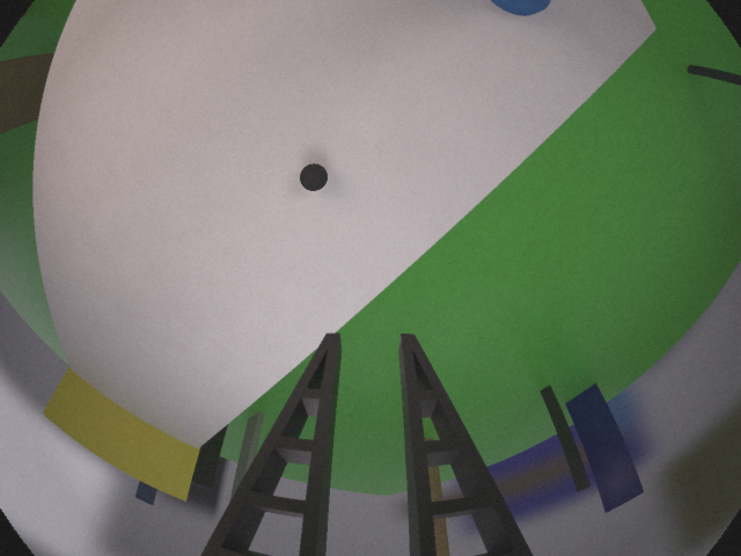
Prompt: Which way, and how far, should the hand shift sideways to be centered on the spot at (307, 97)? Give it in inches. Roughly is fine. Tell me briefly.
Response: 3 in left, approximately.

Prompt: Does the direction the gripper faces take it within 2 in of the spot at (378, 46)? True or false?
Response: False

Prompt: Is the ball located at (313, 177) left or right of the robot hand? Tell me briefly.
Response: Confirmed: left.

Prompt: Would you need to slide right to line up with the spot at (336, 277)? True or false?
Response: False

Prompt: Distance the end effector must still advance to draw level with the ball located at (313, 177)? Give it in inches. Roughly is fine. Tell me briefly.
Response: About 8 in along the axis.

